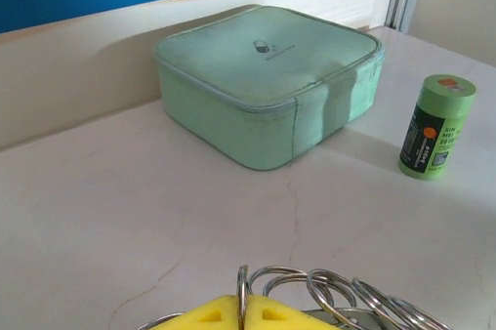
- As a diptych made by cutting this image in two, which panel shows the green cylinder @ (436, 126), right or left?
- right
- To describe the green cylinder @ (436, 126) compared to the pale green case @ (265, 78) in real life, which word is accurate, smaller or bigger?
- smaller
